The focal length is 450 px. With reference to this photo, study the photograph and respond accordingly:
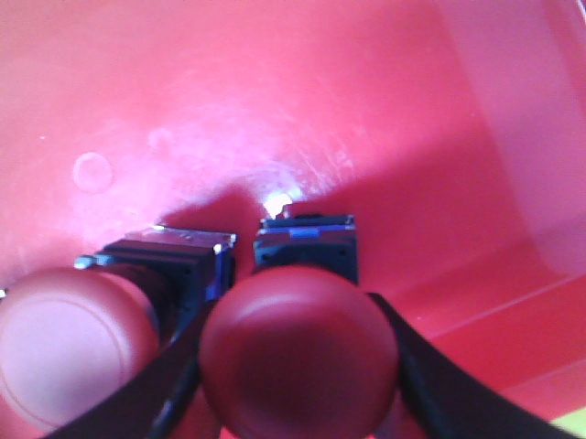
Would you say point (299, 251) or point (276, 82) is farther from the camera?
point (276, 82)

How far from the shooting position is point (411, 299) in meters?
0.16

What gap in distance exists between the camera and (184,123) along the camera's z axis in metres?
0.17

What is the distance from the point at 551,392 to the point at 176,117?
150mm

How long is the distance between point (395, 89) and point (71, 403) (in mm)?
130

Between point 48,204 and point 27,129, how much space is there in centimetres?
3.0

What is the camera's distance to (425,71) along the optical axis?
0.502 ft

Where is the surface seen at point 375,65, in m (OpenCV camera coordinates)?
(0.029, -0.049, 0.155)

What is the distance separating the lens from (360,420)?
0.08m

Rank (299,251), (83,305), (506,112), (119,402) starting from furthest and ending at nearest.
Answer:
1. (506,112)
2. (299,251)
3. (83,305)
4. (119,402)

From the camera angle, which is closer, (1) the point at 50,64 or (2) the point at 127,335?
(2) the point at 127,335

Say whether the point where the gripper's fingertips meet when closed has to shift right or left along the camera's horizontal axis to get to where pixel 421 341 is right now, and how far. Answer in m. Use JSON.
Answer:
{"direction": "right", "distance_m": 0.023}

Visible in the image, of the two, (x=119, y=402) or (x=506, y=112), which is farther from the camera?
(x=506, y=112)

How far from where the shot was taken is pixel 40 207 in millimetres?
178

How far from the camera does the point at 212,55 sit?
0.16 m

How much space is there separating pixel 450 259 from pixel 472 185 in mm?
27

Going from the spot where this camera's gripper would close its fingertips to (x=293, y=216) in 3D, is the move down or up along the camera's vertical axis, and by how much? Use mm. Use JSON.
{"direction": "up", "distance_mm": 29}

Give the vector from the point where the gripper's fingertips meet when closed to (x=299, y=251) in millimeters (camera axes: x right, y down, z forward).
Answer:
(0, -20, 3)

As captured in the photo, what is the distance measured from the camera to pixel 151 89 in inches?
6.55

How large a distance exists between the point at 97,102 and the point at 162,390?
0.13m

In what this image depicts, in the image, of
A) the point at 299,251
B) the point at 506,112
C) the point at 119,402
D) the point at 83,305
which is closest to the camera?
the point at 119,402

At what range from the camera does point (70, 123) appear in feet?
0.56

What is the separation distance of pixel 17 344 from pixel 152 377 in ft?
0.14

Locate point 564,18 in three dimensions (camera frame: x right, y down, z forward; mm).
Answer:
(88, -61, 145)

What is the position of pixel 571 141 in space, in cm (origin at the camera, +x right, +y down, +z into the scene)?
(9.2, -2.2, 14.9)

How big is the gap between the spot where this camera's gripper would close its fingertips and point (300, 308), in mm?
39

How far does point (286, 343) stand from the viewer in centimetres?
7.9
